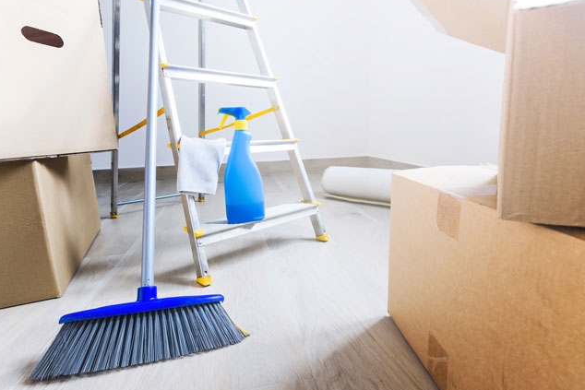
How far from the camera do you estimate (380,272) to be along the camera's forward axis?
0.84 metres

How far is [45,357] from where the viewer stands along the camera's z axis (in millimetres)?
520

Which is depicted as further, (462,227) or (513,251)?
(462,227)

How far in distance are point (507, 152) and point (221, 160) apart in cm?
67

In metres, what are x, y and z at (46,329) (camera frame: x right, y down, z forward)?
(-0.46, 0.25, 0.63)

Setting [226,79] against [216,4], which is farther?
[216,4]

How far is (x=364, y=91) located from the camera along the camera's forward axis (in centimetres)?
226

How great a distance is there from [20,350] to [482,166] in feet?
2.85

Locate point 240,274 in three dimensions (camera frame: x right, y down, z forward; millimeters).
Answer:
(-130, 197, 844)

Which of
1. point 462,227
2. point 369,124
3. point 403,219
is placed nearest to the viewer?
point 462,227

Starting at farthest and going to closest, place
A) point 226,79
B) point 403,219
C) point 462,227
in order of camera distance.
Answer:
point 226,79 > point 403,219 > point 462,227

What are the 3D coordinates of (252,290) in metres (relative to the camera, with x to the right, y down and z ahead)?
(-0.09, 0.21, 0.76)

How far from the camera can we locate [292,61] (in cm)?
210

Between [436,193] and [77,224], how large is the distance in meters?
0.90

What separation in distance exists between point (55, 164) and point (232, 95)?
4.29 feet

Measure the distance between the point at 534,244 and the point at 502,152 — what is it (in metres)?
0.09

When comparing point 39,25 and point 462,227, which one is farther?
point 39,25

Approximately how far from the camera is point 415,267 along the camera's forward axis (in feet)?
1.75

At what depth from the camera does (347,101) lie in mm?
2252

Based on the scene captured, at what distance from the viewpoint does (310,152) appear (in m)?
2.26

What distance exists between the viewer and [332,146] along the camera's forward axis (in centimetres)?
229

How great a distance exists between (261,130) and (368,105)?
29.6 inches

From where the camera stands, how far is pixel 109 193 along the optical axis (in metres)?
1.75
